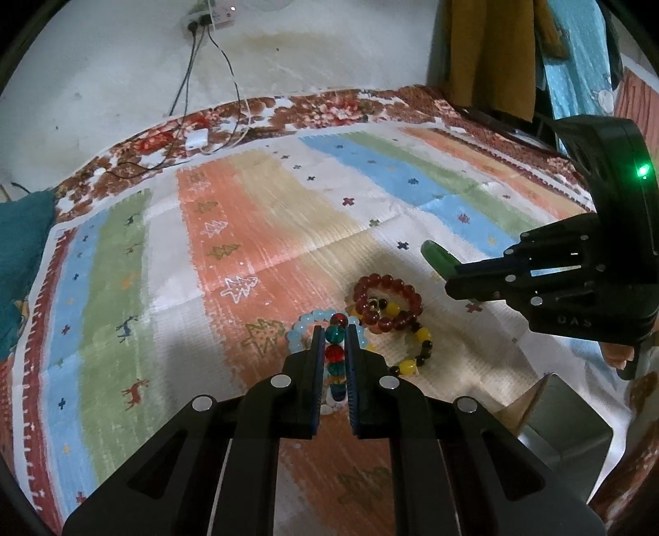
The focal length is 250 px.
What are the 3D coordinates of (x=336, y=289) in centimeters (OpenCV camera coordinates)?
(0.3, 1.7, 25.4)

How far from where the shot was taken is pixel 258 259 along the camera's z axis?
0.282 m

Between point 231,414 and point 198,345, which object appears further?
point 198,345

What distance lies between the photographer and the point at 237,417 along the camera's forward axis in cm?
6.5

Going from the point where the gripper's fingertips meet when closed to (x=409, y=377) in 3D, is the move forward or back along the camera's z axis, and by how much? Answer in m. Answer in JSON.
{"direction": "forward", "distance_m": 0.057}

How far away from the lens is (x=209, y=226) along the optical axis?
0.329 metres

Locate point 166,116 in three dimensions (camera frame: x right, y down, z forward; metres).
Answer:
(-0.576, -0.539, 0.605)

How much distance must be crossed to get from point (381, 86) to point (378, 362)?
49.67 inches

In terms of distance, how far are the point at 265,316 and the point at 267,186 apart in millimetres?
263

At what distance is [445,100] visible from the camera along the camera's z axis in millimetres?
906

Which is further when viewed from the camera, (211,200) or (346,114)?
(346,114)

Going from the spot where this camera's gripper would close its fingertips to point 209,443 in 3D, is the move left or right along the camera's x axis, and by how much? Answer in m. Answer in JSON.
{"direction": "left", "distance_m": 0.034}

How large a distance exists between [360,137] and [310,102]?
32.4 centimetres

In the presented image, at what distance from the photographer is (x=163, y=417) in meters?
0.148

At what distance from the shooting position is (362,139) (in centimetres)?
59.9

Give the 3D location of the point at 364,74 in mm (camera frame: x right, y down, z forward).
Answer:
(135, -878, 868)

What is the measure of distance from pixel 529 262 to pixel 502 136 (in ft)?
3.518

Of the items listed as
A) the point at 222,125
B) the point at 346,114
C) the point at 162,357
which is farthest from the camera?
the point at 346,114

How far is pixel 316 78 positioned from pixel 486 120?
78.8 cm

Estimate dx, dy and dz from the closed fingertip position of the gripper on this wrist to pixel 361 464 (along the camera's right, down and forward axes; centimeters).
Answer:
(1.9, 9.9, 0.8)

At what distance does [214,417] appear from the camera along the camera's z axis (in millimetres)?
61

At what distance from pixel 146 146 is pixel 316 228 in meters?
0.715

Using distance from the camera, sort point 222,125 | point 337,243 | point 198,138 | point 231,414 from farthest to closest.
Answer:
point 222,125
point 198,138
point 337,243
point 231,414

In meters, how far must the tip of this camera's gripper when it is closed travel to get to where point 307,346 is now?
0.082

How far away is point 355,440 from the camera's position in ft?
0.499

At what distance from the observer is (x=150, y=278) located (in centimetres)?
25.4

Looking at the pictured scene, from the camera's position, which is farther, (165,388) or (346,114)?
(346,114)
